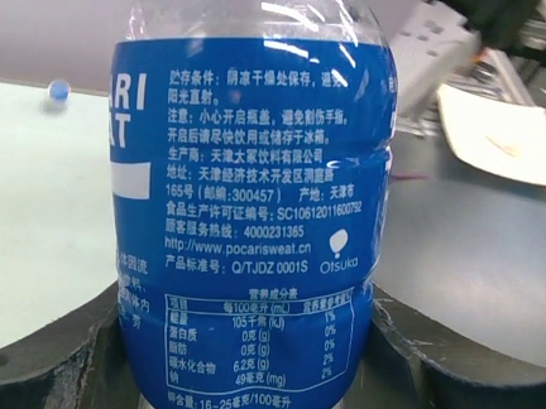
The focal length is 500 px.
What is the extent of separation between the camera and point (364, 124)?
8.6cm

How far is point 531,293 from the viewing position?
0.666m

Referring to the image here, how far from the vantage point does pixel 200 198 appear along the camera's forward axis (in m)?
0.081

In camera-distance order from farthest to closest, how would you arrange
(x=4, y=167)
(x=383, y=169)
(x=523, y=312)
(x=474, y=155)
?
(x=474, y=155) → (x=523, y=312) → (x=4, y=167) → (x=383, y=169)

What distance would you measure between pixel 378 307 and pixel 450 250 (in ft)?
2.013

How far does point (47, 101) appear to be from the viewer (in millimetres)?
687

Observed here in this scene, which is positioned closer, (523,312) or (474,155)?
(523,312)

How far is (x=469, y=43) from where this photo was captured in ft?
1.522

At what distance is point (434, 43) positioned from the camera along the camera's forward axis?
0.469 meters

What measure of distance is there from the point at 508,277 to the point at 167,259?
2.249 feet

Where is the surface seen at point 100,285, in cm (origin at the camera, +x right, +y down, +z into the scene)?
(-18.5, 8.7, 51.9)

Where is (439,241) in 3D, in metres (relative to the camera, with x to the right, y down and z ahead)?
(0.228, 0.052, 0.686)

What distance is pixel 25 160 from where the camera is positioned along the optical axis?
60.7cm

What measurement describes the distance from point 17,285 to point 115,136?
0.483 m

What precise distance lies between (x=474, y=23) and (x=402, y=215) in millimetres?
307

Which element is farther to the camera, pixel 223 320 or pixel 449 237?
pixel 449 237

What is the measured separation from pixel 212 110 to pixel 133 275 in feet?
0.112

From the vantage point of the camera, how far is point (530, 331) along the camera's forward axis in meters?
0.623

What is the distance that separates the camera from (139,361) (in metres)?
0.091

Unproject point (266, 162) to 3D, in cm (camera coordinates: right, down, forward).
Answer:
(-0.1, -0.7, 7.9)

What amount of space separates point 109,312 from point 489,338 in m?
0.598

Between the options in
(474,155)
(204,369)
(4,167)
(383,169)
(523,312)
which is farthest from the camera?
(474,155)

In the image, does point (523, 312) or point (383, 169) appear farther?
point (523, 312)
